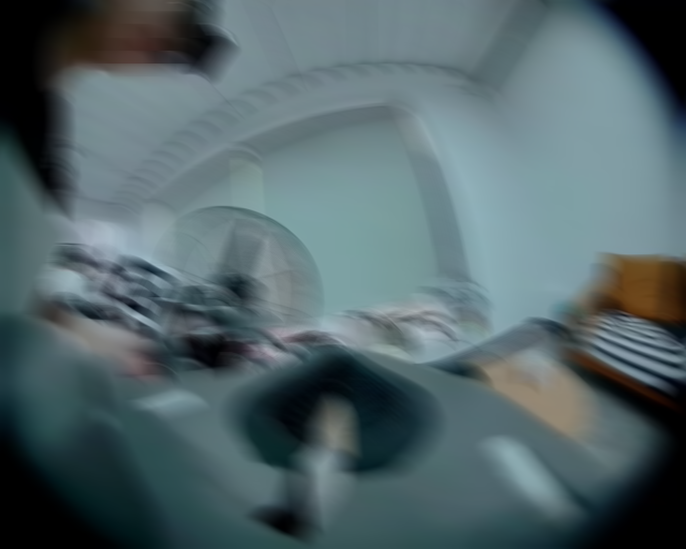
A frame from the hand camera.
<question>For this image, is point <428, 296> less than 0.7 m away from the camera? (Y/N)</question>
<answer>N</answer>
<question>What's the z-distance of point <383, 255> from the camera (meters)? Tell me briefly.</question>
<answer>I'd estimate 1.30 m.</answer>
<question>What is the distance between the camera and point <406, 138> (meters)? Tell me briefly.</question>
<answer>Estimated at 1.23 m.</answer>
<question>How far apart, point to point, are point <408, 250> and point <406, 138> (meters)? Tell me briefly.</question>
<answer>Estimated: 1.08 m.</answer>
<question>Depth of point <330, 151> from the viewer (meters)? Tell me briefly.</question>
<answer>I'd estimate 1.30 m.</answer>
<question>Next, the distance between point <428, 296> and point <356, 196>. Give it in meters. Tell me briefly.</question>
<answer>Roughly 1.05 m.</answer>
